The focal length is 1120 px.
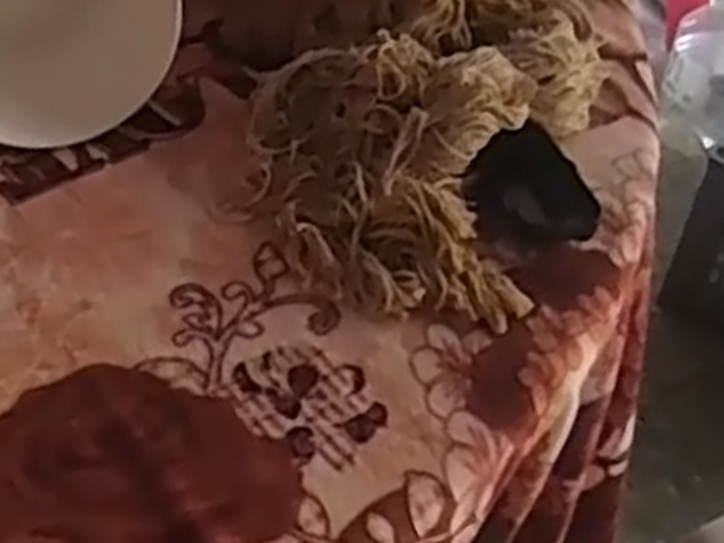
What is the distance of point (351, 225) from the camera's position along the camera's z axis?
25.60 inches

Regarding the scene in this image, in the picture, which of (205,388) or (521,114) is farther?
(521,114)

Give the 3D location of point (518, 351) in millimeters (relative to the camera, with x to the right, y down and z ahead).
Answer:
(83, 43, 602)

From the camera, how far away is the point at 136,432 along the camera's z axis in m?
0.54

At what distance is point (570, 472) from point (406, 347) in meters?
0.21

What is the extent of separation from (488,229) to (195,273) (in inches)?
6.82

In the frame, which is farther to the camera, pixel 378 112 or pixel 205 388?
pixel 378 112

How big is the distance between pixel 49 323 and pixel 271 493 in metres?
0.16

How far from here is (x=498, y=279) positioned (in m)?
0.63

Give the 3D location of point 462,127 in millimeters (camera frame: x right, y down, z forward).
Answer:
(60, -87, 686)

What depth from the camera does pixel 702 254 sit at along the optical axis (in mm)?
1744

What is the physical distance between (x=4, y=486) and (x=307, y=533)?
143mm

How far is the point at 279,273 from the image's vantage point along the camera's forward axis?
0.64 metres

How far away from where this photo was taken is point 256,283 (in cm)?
63.0

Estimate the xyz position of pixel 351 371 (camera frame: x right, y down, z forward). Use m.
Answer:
(-0.006, 0.052, 0.586)

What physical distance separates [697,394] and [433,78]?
3.667 ft

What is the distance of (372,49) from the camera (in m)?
0.71

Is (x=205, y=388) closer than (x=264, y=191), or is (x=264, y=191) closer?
(x=205, y=388)

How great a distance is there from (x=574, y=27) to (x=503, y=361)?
29.1 centimetres

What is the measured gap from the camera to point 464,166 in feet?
2.26

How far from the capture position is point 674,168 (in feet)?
6.81
